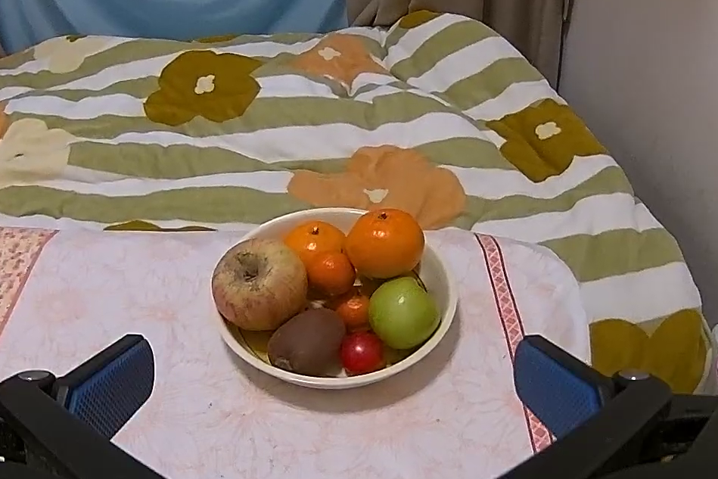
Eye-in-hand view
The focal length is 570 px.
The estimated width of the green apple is 2 inches.
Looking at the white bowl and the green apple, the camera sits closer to the green apple.
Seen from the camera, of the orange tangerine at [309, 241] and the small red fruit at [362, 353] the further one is the orange tangerine.
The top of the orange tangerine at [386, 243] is 4 inches above the table.
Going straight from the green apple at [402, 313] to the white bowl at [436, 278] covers 3 inches.
